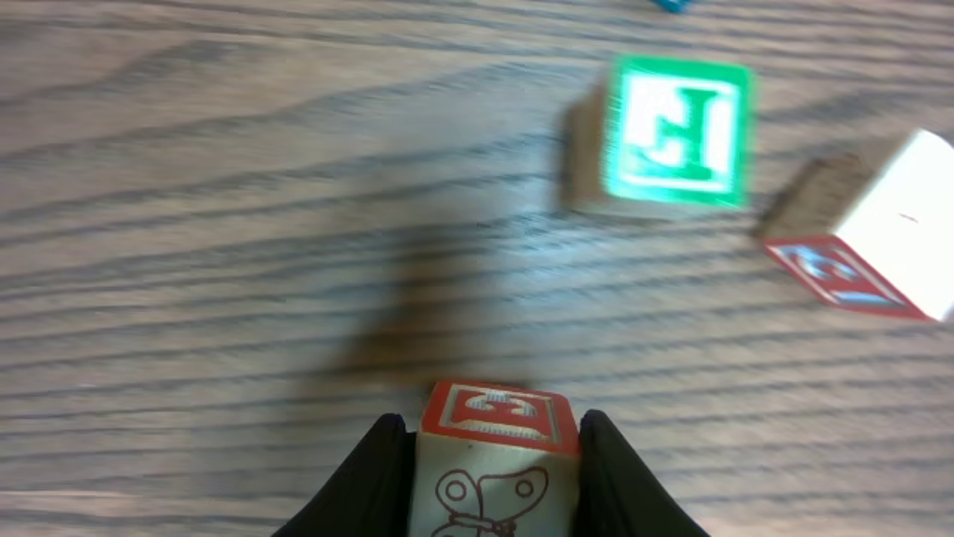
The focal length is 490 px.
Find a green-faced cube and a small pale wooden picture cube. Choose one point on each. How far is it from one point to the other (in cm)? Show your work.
Green-faced cube: pixel (661, 148), depth ≈ 10.0 cm
Small pale wooden picture cube: pixel (498, 434), depth ≈ 8.4 cm
Difference in the image plane ≈ 6.4 cm
Depth difference = 10.0 − 8.4 = 1.6 cm
Total distance = √(difference in the image plane² + depth difference²) = √(6.4² + 1.6²) = 6.6 cm
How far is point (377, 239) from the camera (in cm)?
12.8
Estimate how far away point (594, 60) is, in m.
0.130
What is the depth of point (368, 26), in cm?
12.7
